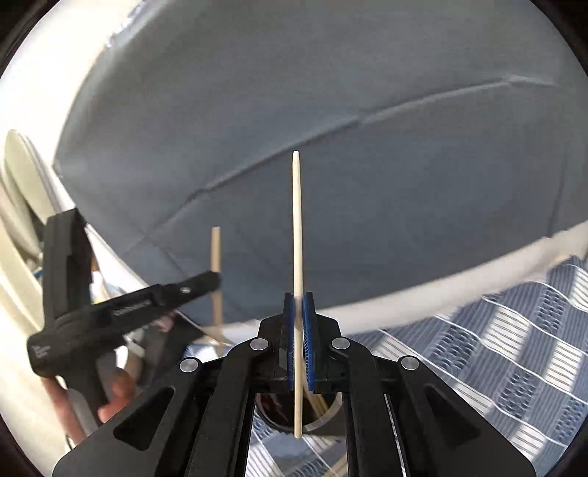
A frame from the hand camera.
What distance is the spot at pixel x=210, y=62 from the camera at?
[a] 6.7 inches [b] 11.0 inches [c] 18.0 inches [d] 4.1 inches
-> [a] 6.7 inches
distance camera the spot at pixel x=196, y=372
[a] 2.4 inches [b] 0.6 inches [c] 1.6 inches [d] 1.0 inches
-> [a] 2.4 inches
Depth of the spot at pixel x=185, y=80 from the viewer?
[a] 1.1 inches [b] 2.0 inches [c] 3.8 inches [d] 7.2 inches
-> [d] 7.2 inches
Measure the straight-line distance from the spot at pixel x=210, y=62 to the spot at pixel x=262, y=135.
[a] 8.7 inches [b] 4.2 inches
-> [b] 4.2 inches
What's the range from the camera to the spot at pixel x=369, y=237?
[a] 11.7 inches [b] 3.8 inches [c] 6.6 inches [d] 2.1 inches
-> [a] 11.7 inches
